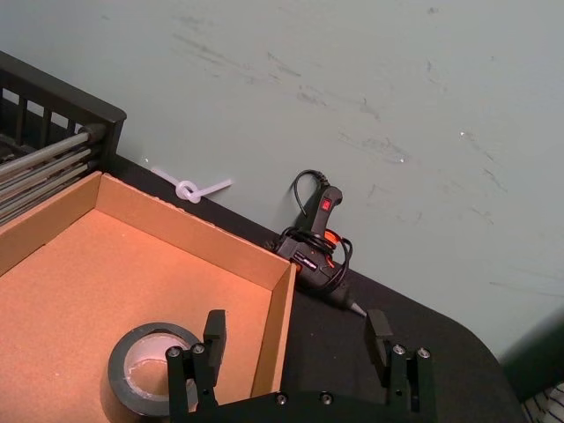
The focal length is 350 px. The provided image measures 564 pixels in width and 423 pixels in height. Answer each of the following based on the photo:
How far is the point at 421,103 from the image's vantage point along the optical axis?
339 millimetres

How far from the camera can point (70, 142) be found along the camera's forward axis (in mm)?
259

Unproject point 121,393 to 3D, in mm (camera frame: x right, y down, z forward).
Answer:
(-88, 96, 186)

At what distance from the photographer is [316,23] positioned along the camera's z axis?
1.062ft

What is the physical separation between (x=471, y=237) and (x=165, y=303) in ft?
1.10

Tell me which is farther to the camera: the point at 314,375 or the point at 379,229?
the point at 379,229

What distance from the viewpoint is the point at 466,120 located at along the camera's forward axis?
33.9cm

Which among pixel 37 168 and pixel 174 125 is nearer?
pixel 37 168

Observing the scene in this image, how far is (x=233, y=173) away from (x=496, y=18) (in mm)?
292

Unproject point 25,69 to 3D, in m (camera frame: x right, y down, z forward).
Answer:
(-0.227, -0.129, 0.301)

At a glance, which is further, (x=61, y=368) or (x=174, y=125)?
(x=174, y=125)

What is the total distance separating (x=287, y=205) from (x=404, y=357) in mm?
276

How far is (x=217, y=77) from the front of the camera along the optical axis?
14.19 inches

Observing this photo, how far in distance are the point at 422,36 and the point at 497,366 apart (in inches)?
14.88

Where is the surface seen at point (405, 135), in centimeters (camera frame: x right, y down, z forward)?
(12.5, -8.4, 35.5)

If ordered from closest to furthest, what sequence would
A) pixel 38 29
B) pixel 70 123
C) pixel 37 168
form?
1. pixel 37 168
2. pixel 70 123
3. pixel 38 29

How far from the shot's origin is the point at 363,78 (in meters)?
0.34

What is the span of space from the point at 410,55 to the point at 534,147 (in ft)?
0.51

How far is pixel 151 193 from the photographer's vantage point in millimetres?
387

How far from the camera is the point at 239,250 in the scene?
326 mm

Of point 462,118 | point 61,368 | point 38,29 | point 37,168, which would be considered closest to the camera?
point 61,368

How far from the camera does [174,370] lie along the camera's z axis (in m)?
0.14

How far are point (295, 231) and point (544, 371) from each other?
0.41m
